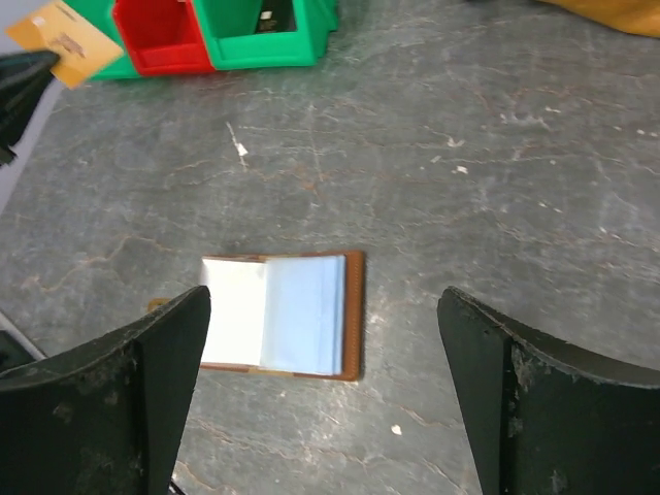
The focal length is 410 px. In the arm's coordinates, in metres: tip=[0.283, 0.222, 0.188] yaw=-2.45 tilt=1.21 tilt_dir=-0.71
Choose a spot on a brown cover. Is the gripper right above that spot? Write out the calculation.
Brown cover: at (354, 308)
Going straight down, the gripper lands at: (420, 332)
Error right in the image ≈ -0.049 m
Error up in the image ≈ 0.021 m
Image right, in the arm's axes = (cos(yaw), sin(yaw)) = (cos(-2.45), sin(-2.45)) = (-0.770, -0.638)
Image up, in the arm's axes = (-sin(yaw), cos(yaw)) = (0.638, -0.770)
Move = error right × image right + error up × image up = -0.049 × (-0.770, -0.638) + 0.021 × (0.638, -0.770) = (0.051, 0.015) m
Target = tip + move = (0.283, 0.222) + (0.051, 0.015) = (0.334, 0.237) m
Length of the move = √(0.051² + 0.015²) = 0.053 m
Lined up (within 0.02 m)? 0.053 ≥ 0.02, so no
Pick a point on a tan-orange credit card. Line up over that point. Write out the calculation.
Tan-orange credit card: at (56, 28)
Going straight down, the gripper lands at: (420, 332)
Error right in the image ≈ -0.243 m
Error up in the image ≈ 0.244 m
Image right, in the arm's axes = (cos(yaw), sin(yaw)) = (cos(-2.45), sin(-2.45)) = (-0.770, -0.638)
Image up, in the arm's axes = (-sin(yaw), cos(yaw)) = (0.638, -0.770)
Move = error right × image right + error up × image up = -0.243 × (-0.770, -0.638) + 0.244 × (0.638, -0.770) = (0.343, -0.033) m
Target = tip + move = (0.283, 0.222) + (0.343, -0.033) = (0.626, 0.189) m
Length of the move = √(0.343² + (-0.033)²) = 0.345 m
Lined up already (within 0.02 m)? 0.345 ≥ 0.02, so no
